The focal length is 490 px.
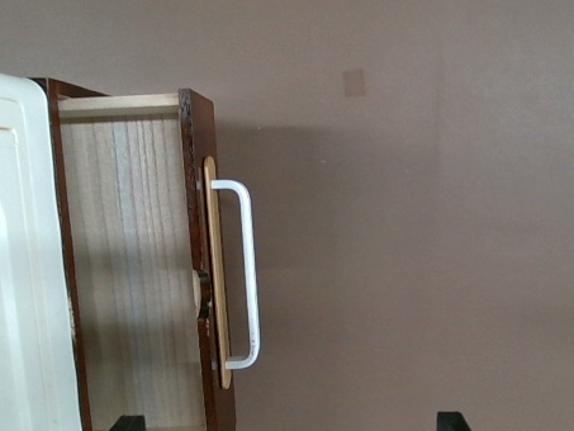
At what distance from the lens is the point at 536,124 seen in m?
0.533

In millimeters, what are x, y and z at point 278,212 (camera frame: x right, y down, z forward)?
(-9, -3, 575)

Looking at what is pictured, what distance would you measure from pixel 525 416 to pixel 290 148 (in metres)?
0.435

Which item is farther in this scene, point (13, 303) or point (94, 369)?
point (94, 369)

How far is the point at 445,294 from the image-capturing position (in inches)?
22.31

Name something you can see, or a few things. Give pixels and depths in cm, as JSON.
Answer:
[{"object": "drawer", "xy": [136, 276], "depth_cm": 44.8}]

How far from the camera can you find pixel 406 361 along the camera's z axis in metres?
0.581

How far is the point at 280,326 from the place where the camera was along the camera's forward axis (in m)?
0.592

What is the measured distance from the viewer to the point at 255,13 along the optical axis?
55.1 cm

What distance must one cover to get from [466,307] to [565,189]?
17.6 cm

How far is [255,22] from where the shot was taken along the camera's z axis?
55.2 centimetres

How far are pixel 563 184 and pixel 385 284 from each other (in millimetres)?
232

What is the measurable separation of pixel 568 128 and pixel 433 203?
0.169 m

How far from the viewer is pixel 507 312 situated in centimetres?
56.2

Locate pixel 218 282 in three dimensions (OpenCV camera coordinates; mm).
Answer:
(-58, 58, 428)

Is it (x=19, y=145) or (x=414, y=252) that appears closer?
(x=19, y=145)

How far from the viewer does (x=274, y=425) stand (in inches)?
23.96

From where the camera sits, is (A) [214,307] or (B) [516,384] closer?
(A) [214,307]
